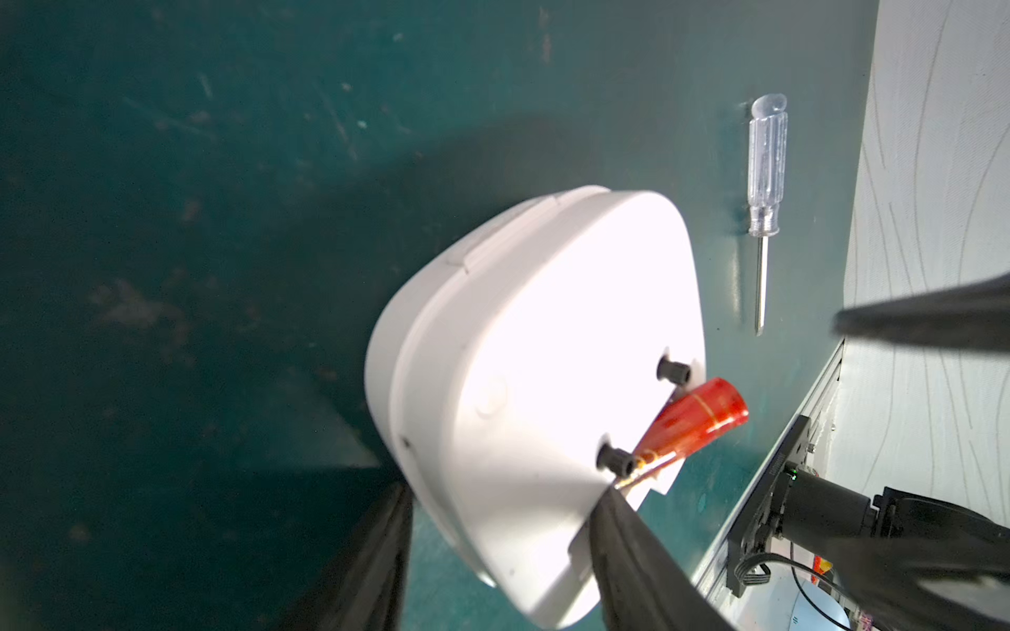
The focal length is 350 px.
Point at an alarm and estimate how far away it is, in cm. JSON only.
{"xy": [524, 327], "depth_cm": 6.8}
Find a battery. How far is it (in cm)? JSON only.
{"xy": [689, 420], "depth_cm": 10.5}
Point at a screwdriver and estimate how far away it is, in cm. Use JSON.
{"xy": [767, 163], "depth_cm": 19.9}
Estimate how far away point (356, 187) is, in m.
0.075
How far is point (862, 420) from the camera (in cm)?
53.5
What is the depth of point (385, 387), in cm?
7.5
